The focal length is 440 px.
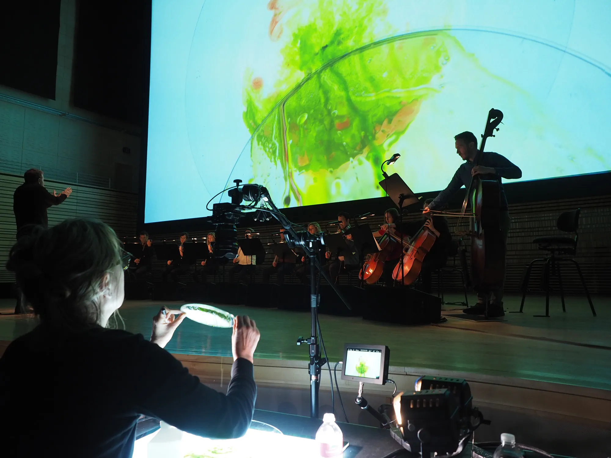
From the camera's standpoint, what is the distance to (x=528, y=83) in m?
4.63

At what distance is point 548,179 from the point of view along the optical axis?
4910 millimetres

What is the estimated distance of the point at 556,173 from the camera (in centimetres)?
459

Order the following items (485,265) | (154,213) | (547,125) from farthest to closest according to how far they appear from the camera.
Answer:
(154,213), (547,125), (485,265)

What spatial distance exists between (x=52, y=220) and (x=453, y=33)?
8492 millimetres

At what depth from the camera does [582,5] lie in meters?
4.39

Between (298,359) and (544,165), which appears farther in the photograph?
(544,165)

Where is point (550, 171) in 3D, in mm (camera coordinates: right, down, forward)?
(2556, -601, 4629)

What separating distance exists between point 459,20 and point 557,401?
4.57 metres

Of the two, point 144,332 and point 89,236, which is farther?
point 144,332

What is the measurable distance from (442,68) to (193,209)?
4562 mm

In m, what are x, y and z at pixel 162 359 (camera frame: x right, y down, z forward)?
(-0.27, 0.25, 0.85)

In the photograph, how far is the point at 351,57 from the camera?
18.7 ft

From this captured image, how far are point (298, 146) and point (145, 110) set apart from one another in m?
3.75

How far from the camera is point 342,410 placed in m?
2.15

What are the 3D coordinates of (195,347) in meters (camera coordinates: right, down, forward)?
(-0.73, 0.78, 2.92)

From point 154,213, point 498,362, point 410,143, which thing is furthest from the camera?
point 154,213

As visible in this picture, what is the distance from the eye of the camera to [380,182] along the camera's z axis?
13.4 feet

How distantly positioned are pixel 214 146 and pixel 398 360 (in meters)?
5.42

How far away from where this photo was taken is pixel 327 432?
1.46 metres

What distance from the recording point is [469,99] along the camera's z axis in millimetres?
4938

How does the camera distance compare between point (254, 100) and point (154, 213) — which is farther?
point (154, 213)

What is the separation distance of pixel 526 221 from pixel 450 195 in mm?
2770
